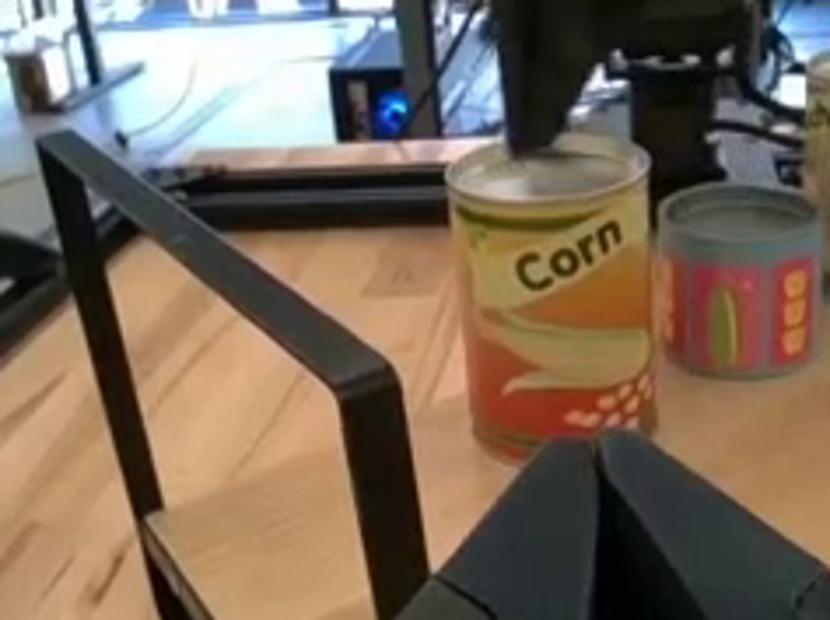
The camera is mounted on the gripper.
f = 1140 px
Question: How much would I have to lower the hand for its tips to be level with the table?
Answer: 20.5 centimetres

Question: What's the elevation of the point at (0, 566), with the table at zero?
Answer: 0.0 centimetres

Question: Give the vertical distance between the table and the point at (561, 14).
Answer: 19.1 centimetres

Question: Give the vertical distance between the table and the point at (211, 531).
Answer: 4.5 centimetres

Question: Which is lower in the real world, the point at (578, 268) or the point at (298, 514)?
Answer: the point at (298, 514)

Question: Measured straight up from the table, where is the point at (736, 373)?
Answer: 4.7 centimetres

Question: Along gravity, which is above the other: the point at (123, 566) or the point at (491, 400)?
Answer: the point at (491, 400)

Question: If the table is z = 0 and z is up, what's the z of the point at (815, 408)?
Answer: 4.4 centimetres

